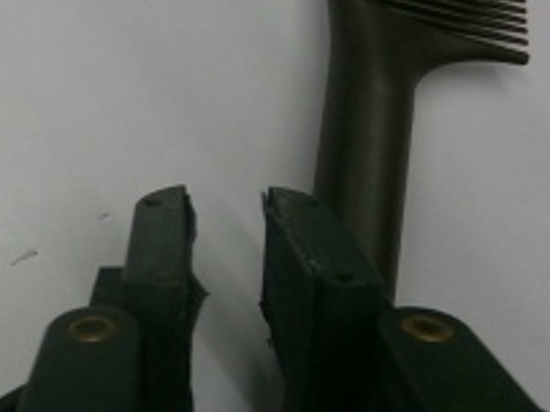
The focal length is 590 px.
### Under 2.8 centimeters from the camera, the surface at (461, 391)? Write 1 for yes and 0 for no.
0

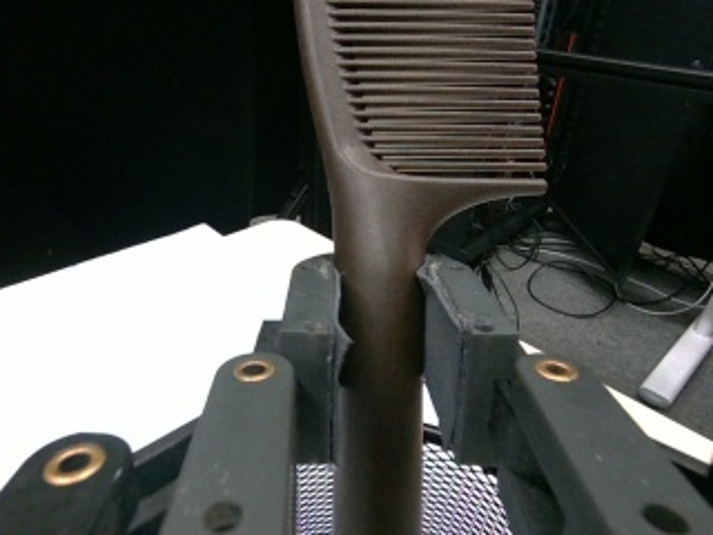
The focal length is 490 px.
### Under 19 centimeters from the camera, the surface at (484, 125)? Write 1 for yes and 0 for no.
1

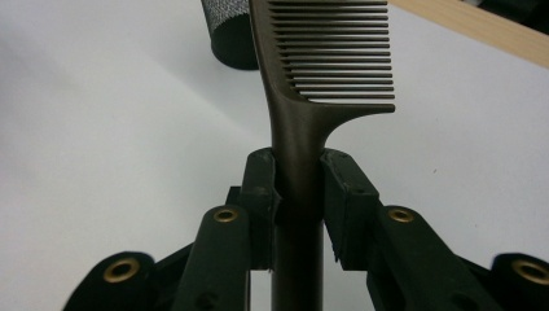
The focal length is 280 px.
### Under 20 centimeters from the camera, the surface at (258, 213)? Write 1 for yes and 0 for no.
1

